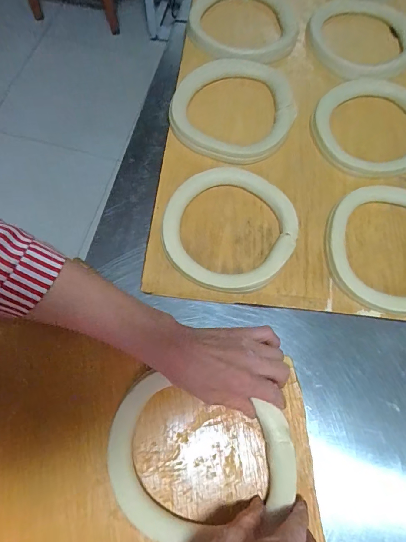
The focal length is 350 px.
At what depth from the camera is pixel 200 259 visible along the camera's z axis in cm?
45.1

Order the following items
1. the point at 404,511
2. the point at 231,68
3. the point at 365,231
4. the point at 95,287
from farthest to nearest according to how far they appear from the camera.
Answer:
the point at 231,68, the point at 365,231, the point at 404,511, the point at 95,287

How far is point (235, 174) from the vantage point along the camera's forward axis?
1.559 feet

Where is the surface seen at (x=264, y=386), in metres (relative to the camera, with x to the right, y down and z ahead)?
(0.058, 0.109, 0.329)

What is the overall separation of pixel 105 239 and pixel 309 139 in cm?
33.6

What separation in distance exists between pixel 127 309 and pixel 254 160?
0.311 meters

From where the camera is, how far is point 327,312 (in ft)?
1.413

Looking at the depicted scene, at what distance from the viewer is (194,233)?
461 mm

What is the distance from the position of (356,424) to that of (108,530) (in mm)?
282

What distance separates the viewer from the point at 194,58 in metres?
0.564

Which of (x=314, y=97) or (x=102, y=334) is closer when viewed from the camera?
(x=102, y=334)

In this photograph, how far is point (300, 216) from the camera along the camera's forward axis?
0.487 meters

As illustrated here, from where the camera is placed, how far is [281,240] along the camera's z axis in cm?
44.5

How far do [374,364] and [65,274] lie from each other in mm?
360

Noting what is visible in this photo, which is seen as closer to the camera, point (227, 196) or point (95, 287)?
point (95, 287)

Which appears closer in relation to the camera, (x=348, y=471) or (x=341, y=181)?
(x=348, y=471)

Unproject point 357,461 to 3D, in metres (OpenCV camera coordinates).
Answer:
(0.168, 0.207, 0.378)

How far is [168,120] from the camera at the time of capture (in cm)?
52.5

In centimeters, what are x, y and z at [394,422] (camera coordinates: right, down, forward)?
(21.7, 17.1, 39.2)

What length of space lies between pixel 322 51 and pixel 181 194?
396 mm

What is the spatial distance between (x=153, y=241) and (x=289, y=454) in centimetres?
28.9

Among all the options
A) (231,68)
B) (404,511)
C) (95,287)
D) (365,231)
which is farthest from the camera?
(231,68)

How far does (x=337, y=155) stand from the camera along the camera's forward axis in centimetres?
52.6
